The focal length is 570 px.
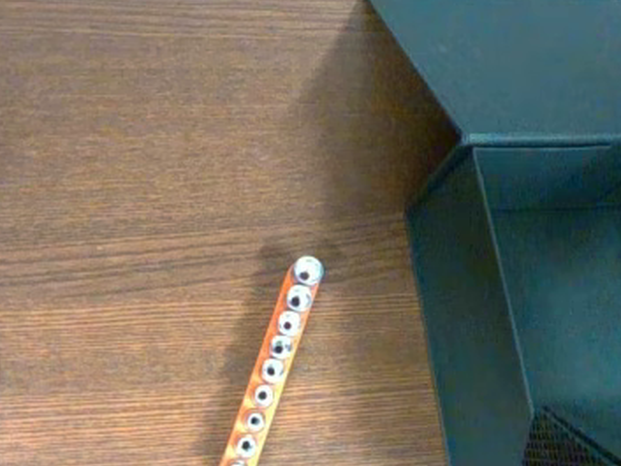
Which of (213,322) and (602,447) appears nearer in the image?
(602,447)

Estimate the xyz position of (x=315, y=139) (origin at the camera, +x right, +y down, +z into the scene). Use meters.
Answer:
(0.002, -0.058, 0.356)

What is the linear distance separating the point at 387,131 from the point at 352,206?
0.060 m

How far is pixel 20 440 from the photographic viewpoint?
263mm

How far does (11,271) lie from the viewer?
28.9 centimetres

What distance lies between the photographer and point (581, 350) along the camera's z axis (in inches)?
13.41

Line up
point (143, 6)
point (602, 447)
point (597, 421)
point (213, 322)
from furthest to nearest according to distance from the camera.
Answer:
point (143, 6)
point (597, 421)
point (213, 322)
point (602, 447)

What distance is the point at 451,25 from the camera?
377 millimetres

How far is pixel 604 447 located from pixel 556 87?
0.940 ft

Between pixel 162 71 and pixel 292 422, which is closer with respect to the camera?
pixel 292 422

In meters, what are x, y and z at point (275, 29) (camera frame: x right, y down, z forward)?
(-0.024, -0.136, 0.380)

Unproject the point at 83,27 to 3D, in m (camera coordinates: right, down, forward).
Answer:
(-0.144, -0.131, 0.352)

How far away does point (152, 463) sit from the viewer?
272 millimetres

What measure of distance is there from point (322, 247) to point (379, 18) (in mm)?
161

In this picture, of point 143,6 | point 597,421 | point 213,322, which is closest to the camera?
point 213,322

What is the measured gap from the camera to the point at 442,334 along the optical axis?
1.005ft

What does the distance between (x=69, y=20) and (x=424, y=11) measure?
233 mm

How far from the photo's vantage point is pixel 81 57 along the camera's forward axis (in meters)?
0.344

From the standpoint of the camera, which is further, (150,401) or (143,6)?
(143,6)

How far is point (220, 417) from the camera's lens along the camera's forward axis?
28.6 cm

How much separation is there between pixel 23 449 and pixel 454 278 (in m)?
0.227

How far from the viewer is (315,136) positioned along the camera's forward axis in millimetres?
357

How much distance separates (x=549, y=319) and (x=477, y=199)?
114 millimetres
